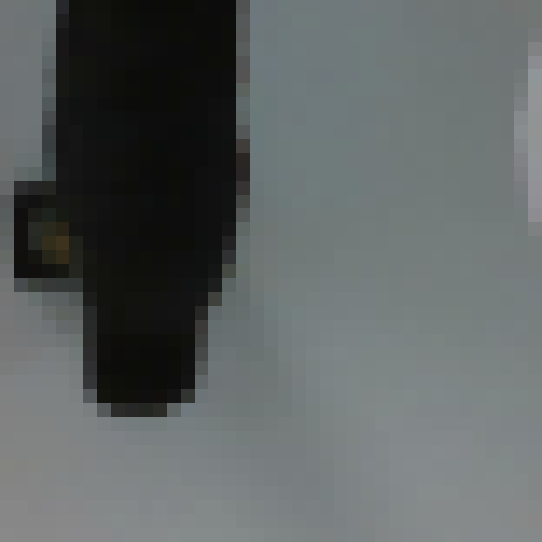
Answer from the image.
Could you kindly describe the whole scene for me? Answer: A black object extends down from the top on the left side, narrowing to a blunt tip, with a small dark part sticking out to its left. The background is a smooth grey, with a pale blurred shape at the right edge. The image is too blurry to make out fine details.
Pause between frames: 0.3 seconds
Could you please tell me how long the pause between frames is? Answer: The pause between frames is 0.3 seconds.
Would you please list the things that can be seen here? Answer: A long black object with a small dark square-shaped part on its side, a grey surface, and a pale patch at the right edge.
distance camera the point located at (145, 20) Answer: 21.1 centimeters
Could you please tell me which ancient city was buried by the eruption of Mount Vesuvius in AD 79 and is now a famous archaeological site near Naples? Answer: That city was Pompeii.
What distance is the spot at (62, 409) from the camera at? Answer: 32.1 centimeters
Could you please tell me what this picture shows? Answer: It is a blurry close-up of a dark, elongated object with a narrower rounded end, set against a plain grey background.
